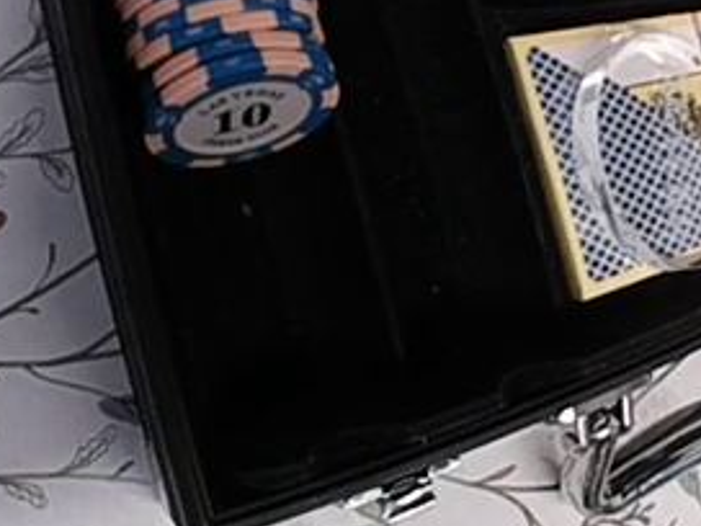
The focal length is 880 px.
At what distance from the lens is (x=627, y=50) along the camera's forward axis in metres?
0.210

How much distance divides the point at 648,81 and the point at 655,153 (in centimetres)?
1.9

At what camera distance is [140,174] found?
169mm

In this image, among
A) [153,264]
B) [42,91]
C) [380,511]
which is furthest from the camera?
[380,511]

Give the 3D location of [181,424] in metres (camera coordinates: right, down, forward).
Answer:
(-0.030, 0.029, 0.153)

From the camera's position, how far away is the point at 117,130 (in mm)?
153

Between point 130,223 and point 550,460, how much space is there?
0.131 metres

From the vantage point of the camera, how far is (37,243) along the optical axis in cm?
17.6

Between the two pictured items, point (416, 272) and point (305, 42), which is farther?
point (416, 272)

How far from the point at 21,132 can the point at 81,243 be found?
27 millimetres

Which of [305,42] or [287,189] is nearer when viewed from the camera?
[305,42]

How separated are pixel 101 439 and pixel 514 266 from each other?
10.1 centimetres

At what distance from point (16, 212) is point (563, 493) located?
14.7cm

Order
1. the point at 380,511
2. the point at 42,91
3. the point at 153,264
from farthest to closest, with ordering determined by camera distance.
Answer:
1. the point at 380,511
2. the point at 42,91
3. the point at 153,264

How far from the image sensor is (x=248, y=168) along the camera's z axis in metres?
0.190

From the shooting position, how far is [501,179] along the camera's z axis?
204 millimetres

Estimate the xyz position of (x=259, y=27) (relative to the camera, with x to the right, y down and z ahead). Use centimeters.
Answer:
(-1.6, -4.2, 15.3)

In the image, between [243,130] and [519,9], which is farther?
[519,9]

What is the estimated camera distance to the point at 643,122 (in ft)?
0.689

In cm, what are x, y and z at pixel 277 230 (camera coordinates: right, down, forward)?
(-1.6, -0.7, 19.1)

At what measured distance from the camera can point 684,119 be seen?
0.215 meters

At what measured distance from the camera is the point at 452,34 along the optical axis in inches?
8.07

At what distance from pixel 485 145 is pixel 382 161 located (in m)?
0.025
